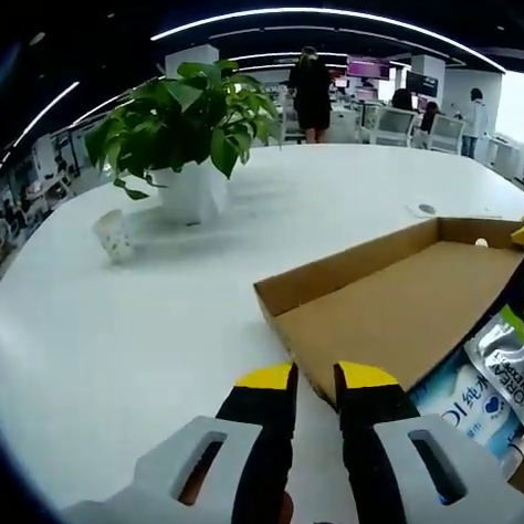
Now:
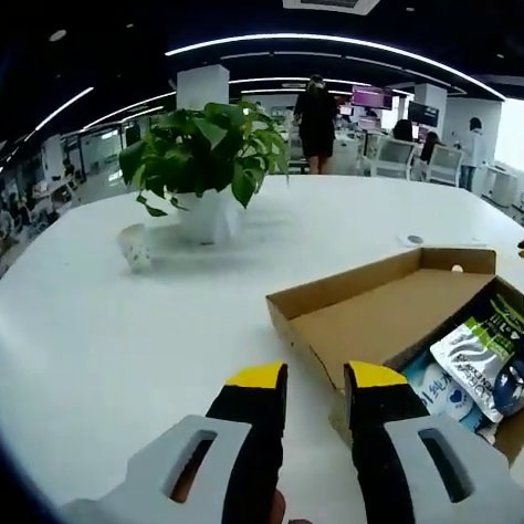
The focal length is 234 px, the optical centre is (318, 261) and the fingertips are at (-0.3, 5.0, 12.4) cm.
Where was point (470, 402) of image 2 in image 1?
[507, 411]
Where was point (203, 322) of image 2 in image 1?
[186, 317]
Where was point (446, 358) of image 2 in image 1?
[481, 359]
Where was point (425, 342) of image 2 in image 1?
[459, 339]
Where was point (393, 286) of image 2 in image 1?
[407, 263]
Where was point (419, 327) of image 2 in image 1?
[449, 319]
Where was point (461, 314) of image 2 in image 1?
[497, 302]
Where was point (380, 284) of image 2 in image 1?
[393, 262]
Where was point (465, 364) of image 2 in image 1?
[504, 365]
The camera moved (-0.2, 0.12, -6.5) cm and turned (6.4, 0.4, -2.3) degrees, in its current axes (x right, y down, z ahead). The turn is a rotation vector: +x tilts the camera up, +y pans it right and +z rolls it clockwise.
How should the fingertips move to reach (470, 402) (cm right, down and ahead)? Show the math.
In image 1: (507, 411)
Lens distortion: too large to triangulate
Depth: about 16.8 cm
Right of the camera: about 15.5 cm
Down from the camera: about 14.4 cm
From the fingertips = (right, down, depth) - fingertips = (15.5, 14.4, 16.8) - (-0.3, 5.0, 12.4) = (15.8, 9.4, 4.4) cm
Would closing now pinch that exact spot? no
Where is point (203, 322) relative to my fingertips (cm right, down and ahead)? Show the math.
In image 1: (186, 317)
Lens distortion: too large to triangulate
Depth: about 30.0 cm
Right of the camera: about -16.5 cm
Down from the camera: about 8.8 cm
From the fingertips = (right, down, depth) - fingertips = (-16.5, 8.8, 30.0) - (-0.3, 5.0, 12.4) = (-16.2, 3.8, 17.6) cm
Would closing now pinch that exact spot? no
